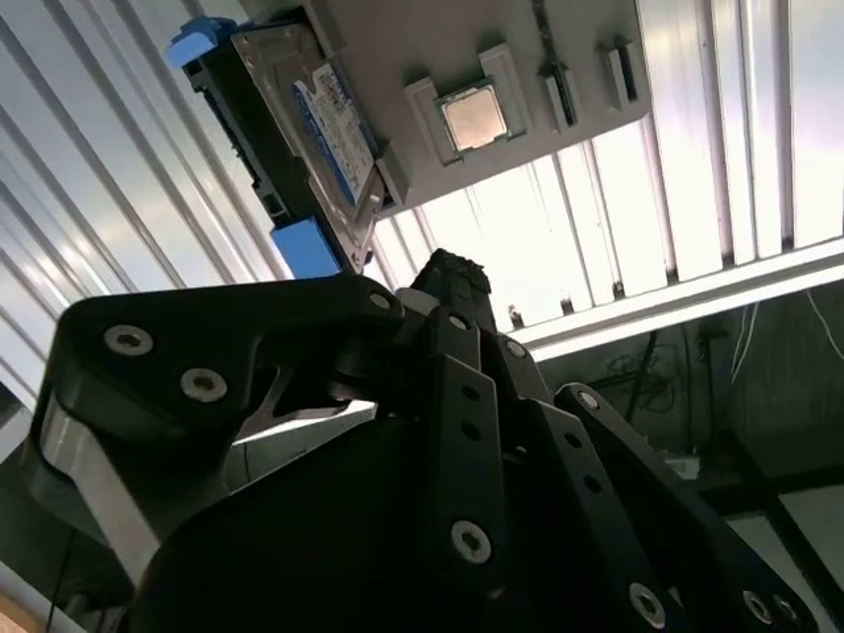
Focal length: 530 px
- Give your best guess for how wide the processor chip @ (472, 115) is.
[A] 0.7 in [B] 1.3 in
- [B]
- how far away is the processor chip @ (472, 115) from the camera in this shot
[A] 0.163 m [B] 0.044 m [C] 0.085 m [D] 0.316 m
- [D]
